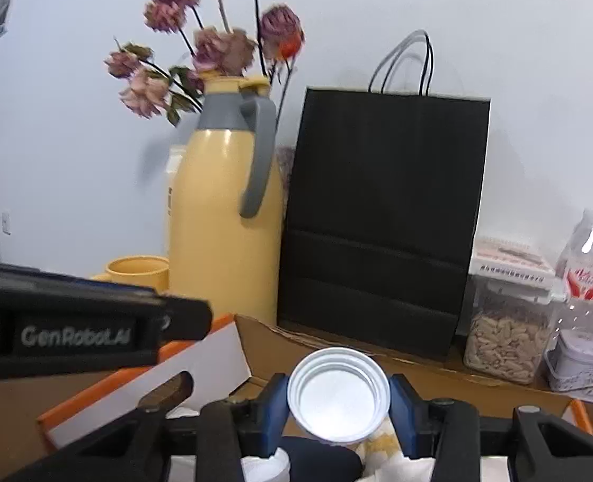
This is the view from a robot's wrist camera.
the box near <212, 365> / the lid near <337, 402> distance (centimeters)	24.2
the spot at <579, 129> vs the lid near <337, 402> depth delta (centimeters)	31.8
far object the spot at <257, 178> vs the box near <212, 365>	spot at <257, 178>
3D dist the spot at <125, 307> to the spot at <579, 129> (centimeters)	59.2
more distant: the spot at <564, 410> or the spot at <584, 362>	spot at <584, 362>
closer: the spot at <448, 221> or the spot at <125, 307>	spot at <125, 307>
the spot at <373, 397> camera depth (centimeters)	12.4
